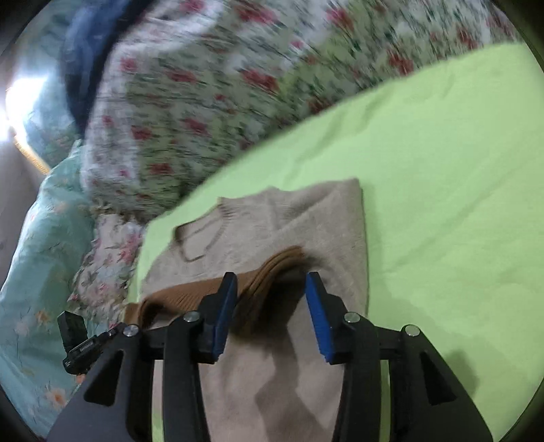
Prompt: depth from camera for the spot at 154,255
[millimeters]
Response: Approximately 452 mm.

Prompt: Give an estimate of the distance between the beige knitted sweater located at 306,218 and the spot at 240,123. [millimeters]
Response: Approximately 218 mm.

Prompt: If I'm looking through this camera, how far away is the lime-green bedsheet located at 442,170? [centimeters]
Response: Approximately 12.5 cm.

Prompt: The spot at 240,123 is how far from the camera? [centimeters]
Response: Approximately 31.2 cm.

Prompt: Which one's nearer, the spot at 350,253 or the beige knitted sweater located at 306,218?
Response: The spot at 350,253.

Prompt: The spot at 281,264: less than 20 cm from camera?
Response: Yes.

